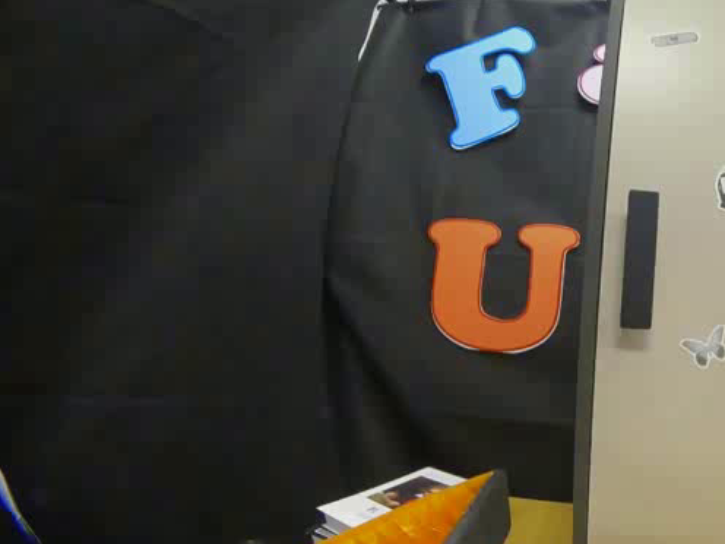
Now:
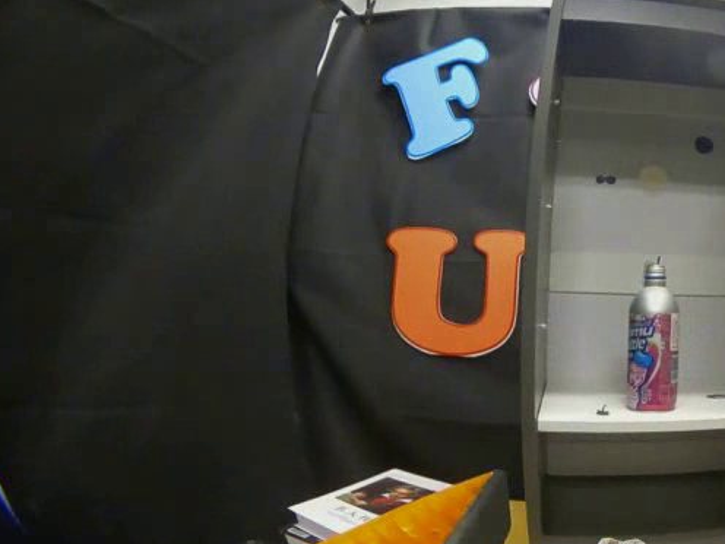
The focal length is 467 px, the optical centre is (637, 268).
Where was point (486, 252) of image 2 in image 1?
[530, 246]
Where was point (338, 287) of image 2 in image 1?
[377, 278]
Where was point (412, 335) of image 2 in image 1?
[452, 330]
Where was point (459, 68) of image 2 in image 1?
[505, 57]
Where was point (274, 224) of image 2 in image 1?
[311, 213]
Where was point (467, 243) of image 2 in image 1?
[511, 236]
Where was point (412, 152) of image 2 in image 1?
[456, 142]
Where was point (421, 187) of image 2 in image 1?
[465, 179]
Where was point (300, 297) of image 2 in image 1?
[337, 288]
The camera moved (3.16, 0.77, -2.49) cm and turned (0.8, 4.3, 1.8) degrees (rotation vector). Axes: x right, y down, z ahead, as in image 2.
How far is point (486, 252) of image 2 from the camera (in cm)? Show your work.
Match in image 1: (530, 246)
Lens distortion: small
Without the rotation = (530, 246) rotated by (-0.8, -4.3, -1.8) degrees = (492, 256)
Disparity in x = 492 - 486 = 6 px, too small to triangulate
Depth ≈ 91.9 cm
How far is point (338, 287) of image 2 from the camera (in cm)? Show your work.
Match in image 1: (377, 278)
Lens distortion: too large to triangulate
Depth ≈ 85.2 cm
